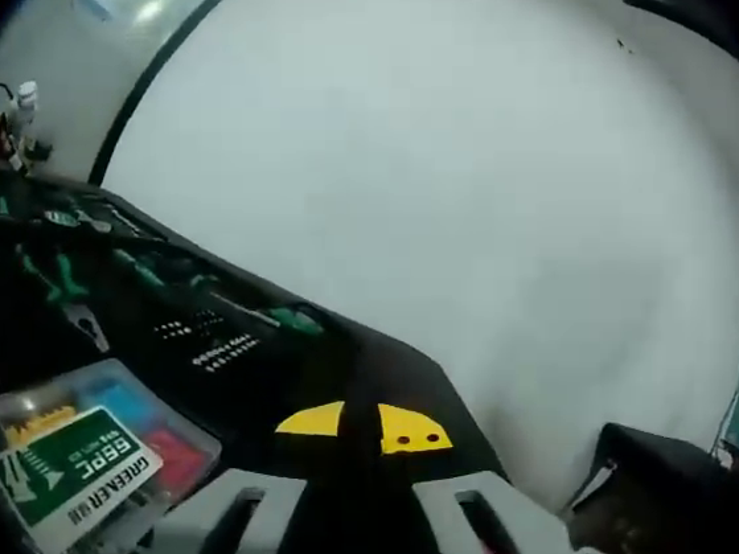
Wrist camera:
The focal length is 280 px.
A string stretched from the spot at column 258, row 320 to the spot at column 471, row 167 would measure 54.1 centimeters.
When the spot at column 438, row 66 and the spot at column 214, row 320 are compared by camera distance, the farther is the spot at column 438, row 66.
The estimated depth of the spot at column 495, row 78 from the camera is 54.8 centimeters.
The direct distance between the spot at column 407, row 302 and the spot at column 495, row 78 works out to 63.2 centimeters.
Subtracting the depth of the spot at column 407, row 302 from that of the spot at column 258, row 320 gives -33.0 centimeters.
